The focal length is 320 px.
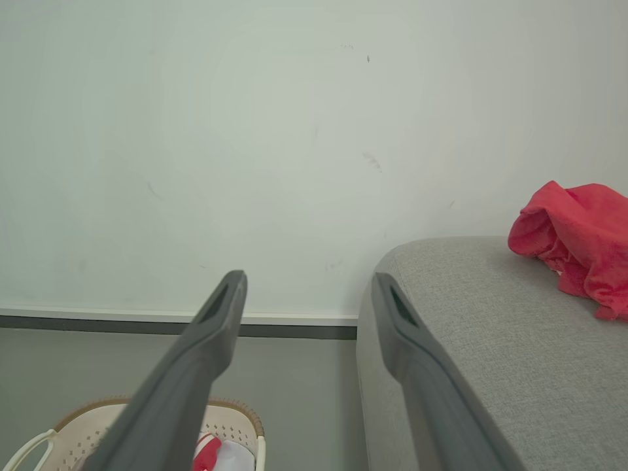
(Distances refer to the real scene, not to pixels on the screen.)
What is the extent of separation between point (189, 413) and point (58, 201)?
78.2 centimetres

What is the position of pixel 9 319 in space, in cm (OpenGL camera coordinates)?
(-79.0, -21.5, -77.6)

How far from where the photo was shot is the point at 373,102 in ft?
1.84

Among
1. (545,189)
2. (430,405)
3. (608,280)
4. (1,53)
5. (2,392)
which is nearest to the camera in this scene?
(430,405)

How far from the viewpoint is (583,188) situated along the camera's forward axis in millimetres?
336

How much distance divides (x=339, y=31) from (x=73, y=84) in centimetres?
46.7

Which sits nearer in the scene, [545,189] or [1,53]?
[545,189]

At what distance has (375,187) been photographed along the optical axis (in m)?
0.62

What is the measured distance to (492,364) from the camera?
27.0 centimetres

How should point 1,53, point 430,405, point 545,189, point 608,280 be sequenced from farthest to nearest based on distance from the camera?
point 1,53, point 545,189, point 608,280, point 430,405

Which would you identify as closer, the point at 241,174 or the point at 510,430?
the point at 510,430

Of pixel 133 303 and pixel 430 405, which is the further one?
pixel 133 303

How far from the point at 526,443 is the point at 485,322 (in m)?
0.12

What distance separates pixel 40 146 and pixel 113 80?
0.684 ft

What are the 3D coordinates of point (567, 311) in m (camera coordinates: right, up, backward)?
(0.251, -0.074, -0.304)

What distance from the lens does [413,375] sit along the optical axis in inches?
2.81

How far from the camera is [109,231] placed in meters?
0.68

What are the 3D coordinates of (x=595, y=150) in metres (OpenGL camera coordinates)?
(0.512, 0.155, -0.573)

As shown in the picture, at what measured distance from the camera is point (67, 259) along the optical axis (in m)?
0.71

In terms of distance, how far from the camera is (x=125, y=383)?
0.65m

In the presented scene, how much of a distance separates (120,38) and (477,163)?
25.57 inches

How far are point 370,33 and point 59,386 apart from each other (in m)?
0.91

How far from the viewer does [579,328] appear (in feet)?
0.93
